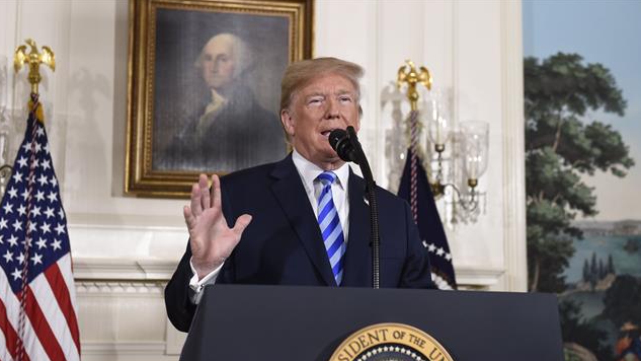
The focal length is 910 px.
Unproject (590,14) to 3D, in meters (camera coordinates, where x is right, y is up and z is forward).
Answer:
(1.63, 1.00, 5.48)

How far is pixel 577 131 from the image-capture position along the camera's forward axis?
535 centimetres

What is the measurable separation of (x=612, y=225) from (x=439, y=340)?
158 inches

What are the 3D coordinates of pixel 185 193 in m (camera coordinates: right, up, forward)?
(-0.69, -0.06, 4.61)

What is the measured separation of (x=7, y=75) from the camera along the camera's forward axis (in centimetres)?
442

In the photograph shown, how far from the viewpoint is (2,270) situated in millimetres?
3976

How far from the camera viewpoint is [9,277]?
399 centimetres

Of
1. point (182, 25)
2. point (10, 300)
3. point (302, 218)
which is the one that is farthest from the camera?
point (182, 25)

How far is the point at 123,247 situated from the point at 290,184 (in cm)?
212

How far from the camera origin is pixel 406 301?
160cm

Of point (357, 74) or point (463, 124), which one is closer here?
point (357, 74)

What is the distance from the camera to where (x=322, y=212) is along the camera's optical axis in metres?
2.57

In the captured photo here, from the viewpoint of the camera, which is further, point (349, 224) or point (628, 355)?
point (628, 355)

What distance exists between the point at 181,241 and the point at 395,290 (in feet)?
10.2

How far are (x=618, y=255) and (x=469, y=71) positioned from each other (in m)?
1.39

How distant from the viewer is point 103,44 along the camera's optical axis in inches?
182

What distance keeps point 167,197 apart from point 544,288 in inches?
87.6

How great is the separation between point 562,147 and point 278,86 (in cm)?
176

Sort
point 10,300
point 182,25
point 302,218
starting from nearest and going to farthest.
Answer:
point 302,218
point 10,300
point 182,25

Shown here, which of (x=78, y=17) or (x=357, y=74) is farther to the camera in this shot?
(x=78, y=17)

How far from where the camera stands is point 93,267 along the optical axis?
14.2 feet

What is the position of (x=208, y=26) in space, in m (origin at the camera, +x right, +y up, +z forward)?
(-0.59, 0.80, 4.73)

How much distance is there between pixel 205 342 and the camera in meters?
1.51
